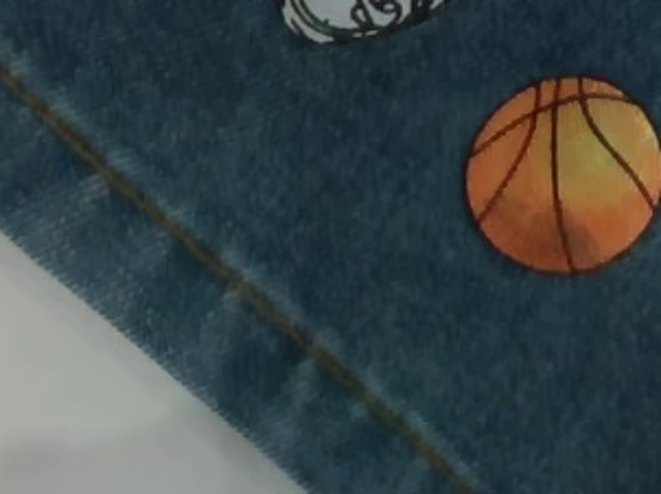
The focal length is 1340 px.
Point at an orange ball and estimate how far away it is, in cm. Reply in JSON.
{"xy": [567, 175], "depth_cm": 19.1}
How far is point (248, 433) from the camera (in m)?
0.20
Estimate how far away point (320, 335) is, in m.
0.19
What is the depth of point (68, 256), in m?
0.19
